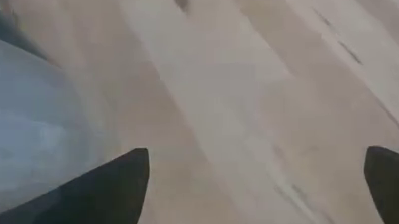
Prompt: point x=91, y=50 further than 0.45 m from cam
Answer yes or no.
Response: No.

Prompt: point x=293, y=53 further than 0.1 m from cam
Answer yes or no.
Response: Yes.

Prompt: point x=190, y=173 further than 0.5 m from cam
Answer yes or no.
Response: No.

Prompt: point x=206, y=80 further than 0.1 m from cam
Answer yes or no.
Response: Yes.

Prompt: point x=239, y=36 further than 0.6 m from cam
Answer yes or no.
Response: No.

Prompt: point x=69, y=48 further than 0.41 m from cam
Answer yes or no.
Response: No.

